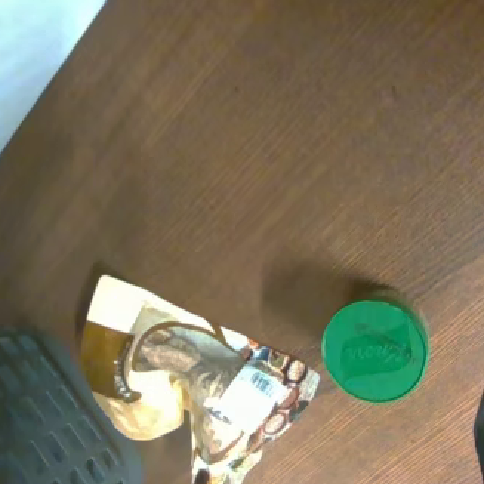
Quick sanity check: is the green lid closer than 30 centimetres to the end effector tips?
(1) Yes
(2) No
(1)
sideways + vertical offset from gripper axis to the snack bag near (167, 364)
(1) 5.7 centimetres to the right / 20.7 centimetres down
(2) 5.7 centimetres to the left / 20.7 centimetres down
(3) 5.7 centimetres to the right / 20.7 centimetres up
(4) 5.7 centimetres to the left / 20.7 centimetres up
(2)
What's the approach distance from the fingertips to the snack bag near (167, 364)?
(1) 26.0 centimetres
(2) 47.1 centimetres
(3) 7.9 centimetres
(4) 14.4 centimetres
(1)
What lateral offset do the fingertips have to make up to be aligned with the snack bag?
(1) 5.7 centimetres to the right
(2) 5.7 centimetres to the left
(2)
